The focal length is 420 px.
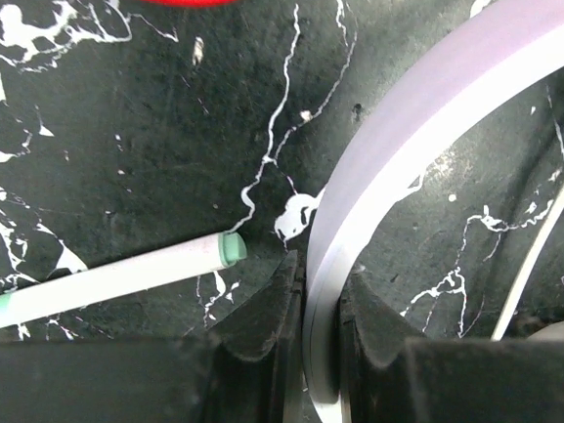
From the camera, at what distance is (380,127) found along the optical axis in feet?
0.289

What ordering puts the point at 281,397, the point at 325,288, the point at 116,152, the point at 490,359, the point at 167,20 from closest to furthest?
the point at 490,359
the point at 281,397
the point at 325,288
the point at 167,20
the point at 116,152

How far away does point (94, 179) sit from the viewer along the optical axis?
0.151 meters

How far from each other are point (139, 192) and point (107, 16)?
0.056m

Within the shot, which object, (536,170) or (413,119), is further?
(536,170)

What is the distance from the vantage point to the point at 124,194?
15.3 cm

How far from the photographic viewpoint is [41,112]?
14.0cm

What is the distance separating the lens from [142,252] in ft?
0.544

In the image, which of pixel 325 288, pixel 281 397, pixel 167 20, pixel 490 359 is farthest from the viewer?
pixel 167 20

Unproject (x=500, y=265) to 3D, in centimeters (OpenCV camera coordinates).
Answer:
(8.9, 2.2, 16.3)

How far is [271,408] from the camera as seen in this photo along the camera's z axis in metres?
0.055

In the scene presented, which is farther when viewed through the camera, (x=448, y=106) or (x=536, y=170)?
(x=536, y=170)

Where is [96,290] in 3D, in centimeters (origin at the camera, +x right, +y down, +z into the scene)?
(-6.9, 3.0, 16.6)

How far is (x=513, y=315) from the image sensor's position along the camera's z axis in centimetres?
17.6

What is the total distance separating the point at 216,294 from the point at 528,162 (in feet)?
0.423

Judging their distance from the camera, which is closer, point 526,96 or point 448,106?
point 448,106

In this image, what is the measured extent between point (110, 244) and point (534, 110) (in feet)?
0.515

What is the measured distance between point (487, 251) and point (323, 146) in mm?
80

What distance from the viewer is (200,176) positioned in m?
0.149

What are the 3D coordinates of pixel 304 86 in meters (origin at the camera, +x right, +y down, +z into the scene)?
(0.007, -0.039, 0.131)

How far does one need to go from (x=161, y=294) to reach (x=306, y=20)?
0.118m

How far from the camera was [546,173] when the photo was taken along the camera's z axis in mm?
142

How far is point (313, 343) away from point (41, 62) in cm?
11.3
